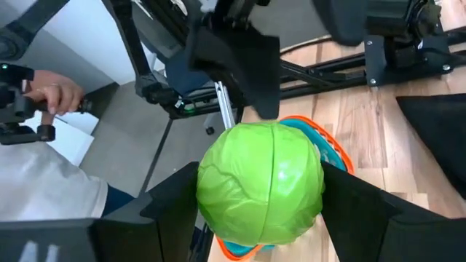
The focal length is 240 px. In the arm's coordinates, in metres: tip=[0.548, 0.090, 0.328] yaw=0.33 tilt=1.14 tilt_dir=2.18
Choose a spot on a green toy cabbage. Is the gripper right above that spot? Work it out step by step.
Green toy cabbage: pixel (261, 183)
Where the gripper would land: (259, 171)
Offset right in the image ~ 0.009 m
Offset up in the image ~ -0.018 m
Image right, in the arm's axes = (cos(yaw), sin(yaw)) = (cos(0.33), sin(0.33)) = (0.946, 0.324)
Image up, in the arm's axes = (-sin(yaw), cos(yaw)) = (-0.324, 0.946)
Move = offset right * image right + offset up * image up = 0.009 * (0.946, 0.324) + (-0.018) * (-0.324, 0.946) = (0.014, -0.014) m
Goal = tip + move = (0.548, 0.090) + (0.014, -0.014) = (0.562, 0.076) m
Length of the move = sqrt(0.014**2 + (-0.014)**2) = 0.01980 m
Lined up (within 0.02 m)? 0.01980 < 0.02, so yes
